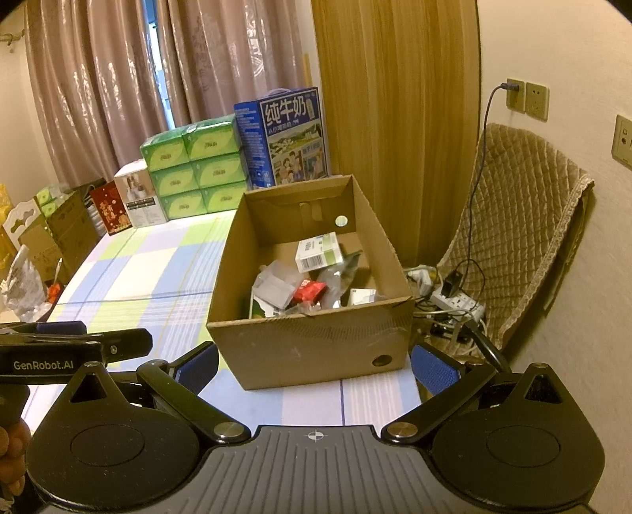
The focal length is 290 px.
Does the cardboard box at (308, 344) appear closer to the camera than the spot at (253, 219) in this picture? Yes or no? Yes.
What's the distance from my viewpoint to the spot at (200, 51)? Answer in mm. 1126
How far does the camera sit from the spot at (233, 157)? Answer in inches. 25.6
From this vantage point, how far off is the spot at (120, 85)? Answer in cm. 112.7
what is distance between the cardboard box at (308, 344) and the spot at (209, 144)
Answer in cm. 55.0
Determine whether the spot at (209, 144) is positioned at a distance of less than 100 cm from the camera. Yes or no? Yes.
